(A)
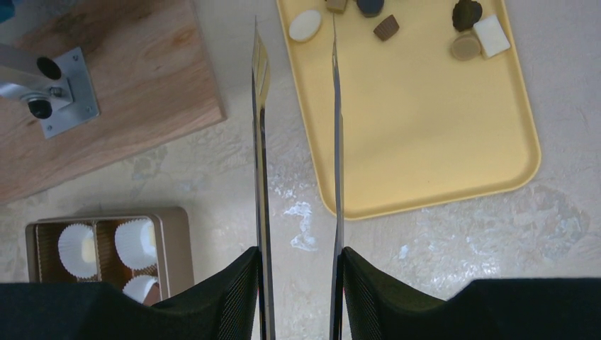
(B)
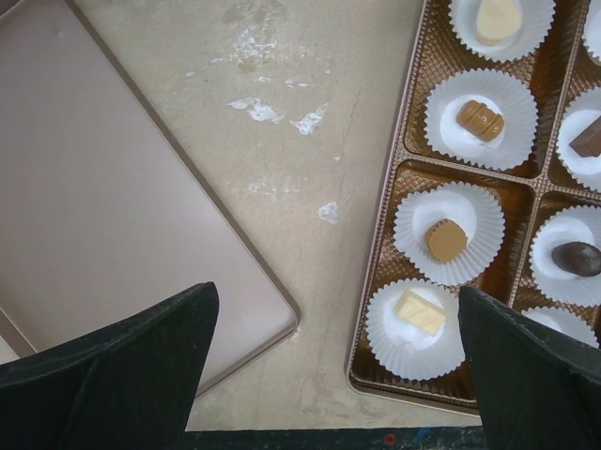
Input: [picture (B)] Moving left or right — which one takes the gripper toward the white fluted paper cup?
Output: right
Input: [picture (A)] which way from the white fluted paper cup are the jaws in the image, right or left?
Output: right
